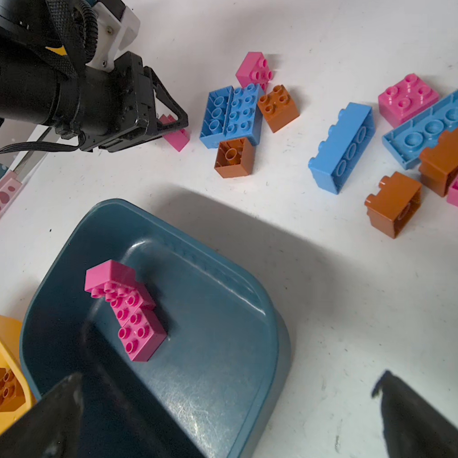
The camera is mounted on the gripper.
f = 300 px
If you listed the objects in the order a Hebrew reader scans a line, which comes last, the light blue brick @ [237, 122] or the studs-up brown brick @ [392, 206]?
the light blue brick

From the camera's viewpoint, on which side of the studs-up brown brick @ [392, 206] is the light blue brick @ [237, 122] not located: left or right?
right

